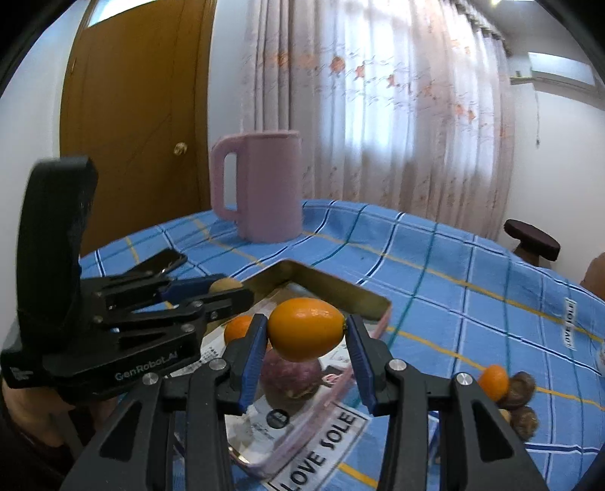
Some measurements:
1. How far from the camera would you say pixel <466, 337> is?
Around 21.9 cm
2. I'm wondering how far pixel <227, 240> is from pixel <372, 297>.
Around 32.3 cm
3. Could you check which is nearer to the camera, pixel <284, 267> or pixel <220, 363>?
Pixel <220, 363>
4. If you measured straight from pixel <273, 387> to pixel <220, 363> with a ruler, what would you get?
Around 8.7 cm
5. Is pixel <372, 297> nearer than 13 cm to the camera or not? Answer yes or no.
No
